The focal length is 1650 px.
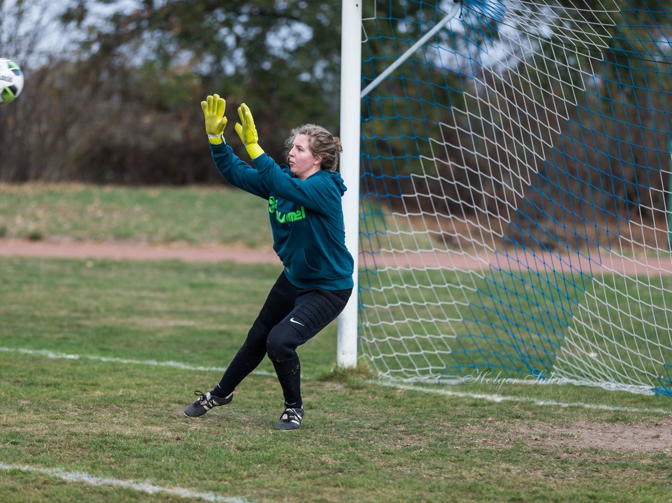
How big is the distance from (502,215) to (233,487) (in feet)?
50.1

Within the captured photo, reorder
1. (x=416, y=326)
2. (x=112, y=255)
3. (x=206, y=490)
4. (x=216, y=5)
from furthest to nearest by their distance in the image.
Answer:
(x=216, y=5), (x=112, y=255), (x=416, y=326), (x=206, y=490)

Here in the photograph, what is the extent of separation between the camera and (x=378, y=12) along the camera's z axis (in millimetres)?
34164

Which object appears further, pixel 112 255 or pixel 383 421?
pixel 112 255

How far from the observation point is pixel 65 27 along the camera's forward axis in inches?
1782

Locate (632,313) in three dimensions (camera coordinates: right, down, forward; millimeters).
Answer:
(3444, 715, 19121)

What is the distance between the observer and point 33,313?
58.3 ft

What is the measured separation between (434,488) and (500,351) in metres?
7.71

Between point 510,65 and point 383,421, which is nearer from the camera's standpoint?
point 383,421

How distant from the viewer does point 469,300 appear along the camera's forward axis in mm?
21577

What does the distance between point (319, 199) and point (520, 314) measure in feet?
30.6

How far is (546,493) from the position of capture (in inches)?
284

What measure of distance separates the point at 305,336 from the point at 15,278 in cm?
1455

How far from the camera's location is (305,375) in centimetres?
1290

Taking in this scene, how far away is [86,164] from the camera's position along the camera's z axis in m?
51.0

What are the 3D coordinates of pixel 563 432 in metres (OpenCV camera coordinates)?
(1.33, 1.05, 9.60)

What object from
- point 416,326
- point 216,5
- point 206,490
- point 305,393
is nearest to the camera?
point 206,490

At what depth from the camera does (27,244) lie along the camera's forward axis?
32.2 m

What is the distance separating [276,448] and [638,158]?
1900cm

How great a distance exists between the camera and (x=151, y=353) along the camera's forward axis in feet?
46.5

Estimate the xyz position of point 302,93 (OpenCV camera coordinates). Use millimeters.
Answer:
(-956, -4585, 47619)

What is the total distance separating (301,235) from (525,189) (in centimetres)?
1317

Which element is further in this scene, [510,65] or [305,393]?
[510,65]
